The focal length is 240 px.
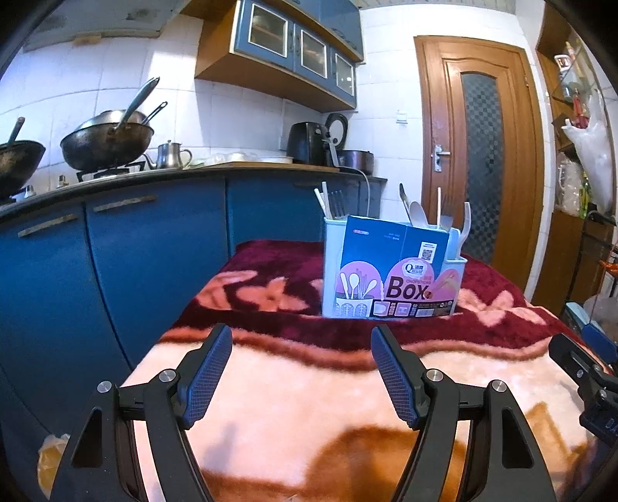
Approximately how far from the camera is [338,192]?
3.558ft

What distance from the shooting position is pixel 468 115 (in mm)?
1008

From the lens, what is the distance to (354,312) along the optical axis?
0.28 m

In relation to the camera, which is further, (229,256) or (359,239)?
(229,256)

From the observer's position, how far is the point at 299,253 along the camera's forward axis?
0.50 meters

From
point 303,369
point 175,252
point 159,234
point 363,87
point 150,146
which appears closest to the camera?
point 303,369

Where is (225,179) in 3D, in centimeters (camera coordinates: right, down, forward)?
(-21.4, -23.1, 59.7)

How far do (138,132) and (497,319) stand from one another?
0.86 m

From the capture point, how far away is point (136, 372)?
0.549ft

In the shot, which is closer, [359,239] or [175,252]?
[359,239]

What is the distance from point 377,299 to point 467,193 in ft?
4.60

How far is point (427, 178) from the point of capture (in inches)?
51.91

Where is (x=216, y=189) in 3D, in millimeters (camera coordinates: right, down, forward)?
(-231, -198, 581)

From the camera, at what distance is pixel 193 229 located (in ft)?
1.83

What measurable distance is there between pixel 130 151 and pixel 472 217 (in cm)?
172.2

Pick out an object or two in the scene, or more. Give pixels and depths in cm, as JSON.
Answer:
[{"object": "blanket", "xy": [309, 386], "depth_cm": 17.6}, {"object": "pale blue holder", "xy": [392, 270], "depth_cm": 25.0}]

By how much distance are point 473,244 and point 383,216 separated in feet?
2.20

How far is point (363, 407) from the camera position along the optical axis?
0.15 meters
